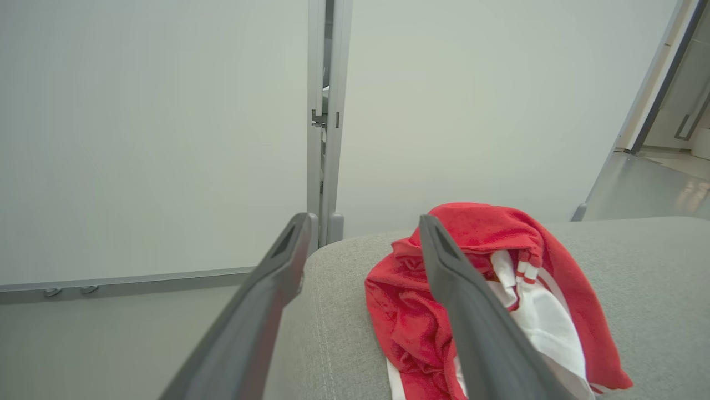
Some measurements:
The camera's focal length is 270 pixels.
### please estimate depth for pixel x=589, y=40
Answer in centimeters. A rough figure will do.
It's about 64 cm away.

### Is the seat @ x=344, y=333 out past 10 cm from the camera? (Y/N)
Y.

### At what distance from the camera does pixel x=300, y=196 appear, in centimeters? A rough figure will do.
Around 65 cm.

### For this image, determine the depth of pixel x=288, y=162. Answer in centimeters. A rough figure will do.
About 60 cm.

